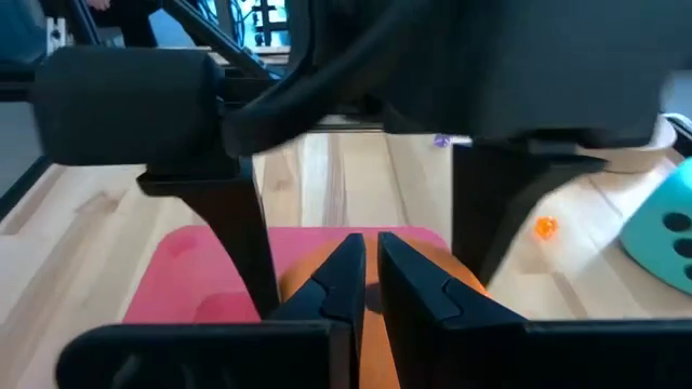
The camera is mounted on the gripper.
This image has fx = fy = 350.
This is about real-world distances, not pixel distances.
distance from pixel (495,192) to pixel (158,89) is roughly 4.7 inches
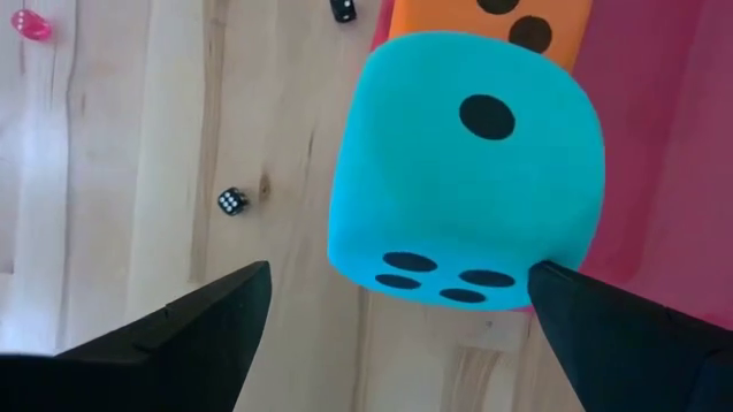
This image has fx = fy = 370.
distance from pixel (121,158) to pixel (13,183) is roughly 3.3 inches
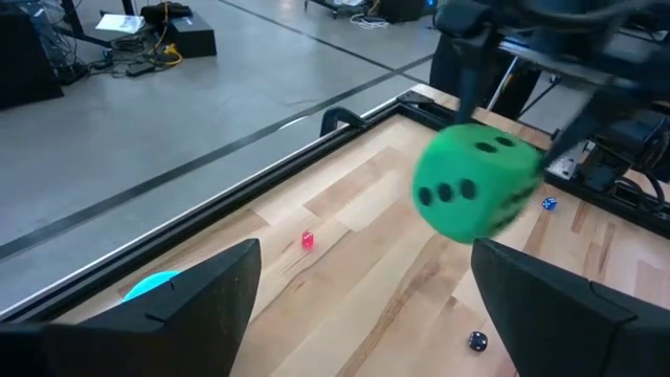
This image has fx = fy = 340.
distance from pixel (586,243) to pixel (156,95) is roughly 101.4 inches
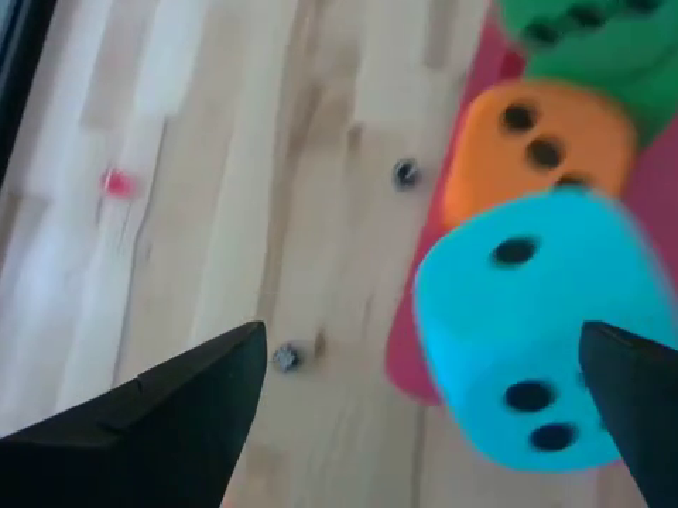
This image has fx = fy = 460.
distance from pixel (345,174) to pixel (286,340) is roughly 4.7 inches
